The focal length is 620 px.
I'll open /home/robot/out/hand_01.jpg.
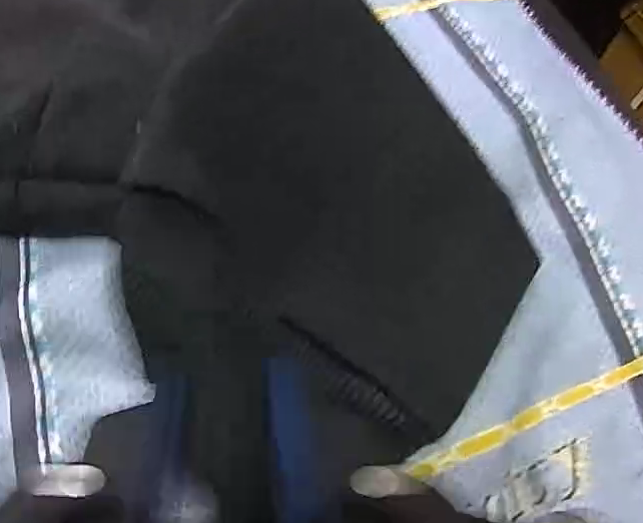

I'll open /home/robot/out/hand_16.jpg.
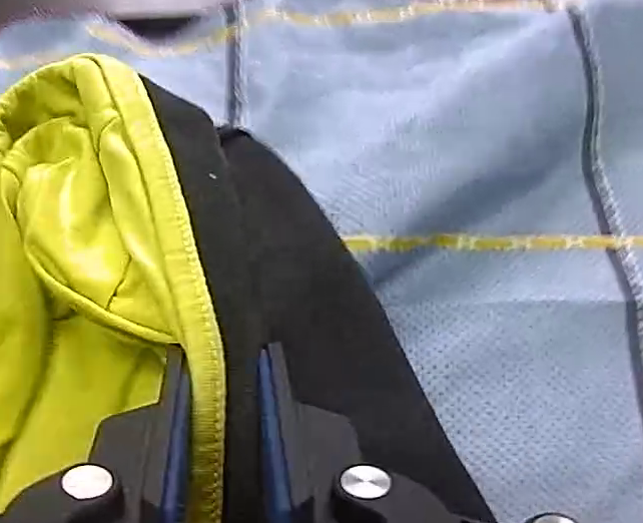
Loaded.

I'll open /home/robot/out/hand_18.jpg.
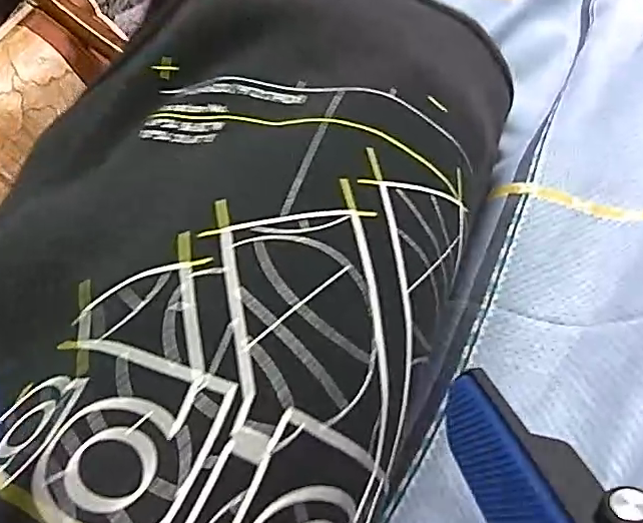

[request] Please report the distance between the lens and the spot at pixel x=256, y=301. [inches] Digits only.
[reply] 5.1
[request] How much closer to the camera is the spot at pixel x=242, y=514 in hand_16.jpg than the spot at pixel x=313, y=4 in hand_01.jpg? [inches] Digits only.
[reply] 1.7
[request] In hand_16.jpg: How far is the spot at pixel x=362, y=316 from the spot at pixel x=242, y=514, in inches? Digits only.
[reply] 2.4
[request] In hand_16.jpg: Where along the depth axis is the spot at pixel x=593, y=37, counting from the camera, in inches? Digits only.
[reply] 8.8
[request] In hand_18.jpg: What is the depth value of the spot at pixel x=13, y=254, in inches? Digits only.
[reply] 6.5
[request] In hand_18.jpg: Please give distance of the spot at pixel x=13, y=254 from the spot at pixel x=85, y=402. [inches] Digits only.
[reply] 2.7
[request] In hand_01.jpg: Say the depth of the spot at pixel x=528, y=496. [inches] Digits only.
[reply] 5.0
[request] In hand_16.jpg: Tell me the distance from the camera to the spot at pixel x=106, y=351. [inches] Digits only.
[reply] 5.7
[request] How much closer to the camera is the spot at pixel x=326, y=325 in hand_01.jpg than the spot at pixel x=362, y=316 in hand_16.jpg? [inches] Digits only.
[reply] 1.0
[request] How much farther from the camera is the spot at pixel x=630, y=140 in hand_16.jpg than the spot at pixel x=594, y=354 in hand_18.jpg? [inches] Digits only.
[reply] 2.1
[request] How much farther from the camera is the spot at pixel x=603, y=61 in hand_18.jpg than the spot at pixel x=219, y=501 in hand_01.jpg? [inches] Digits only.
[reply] 4.9
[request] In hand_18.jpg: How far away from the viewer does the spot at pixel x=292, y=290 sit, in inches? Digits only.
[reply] 5.2
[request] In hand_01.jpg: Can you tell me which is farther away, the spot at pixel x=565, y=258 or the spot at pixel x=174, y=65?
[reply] spot at pixel x=565, y=258
